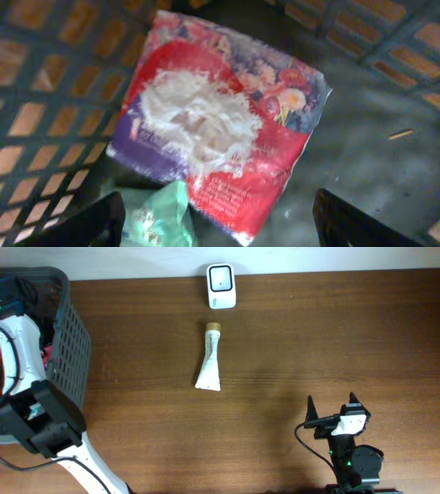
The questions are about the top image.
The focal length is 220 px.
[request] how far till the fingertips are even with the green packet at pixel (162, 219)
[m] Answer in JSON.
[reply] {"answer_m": 0.039}
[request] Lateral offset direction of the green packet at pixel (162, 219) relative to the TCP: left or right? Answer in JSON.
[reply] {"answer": "left"}
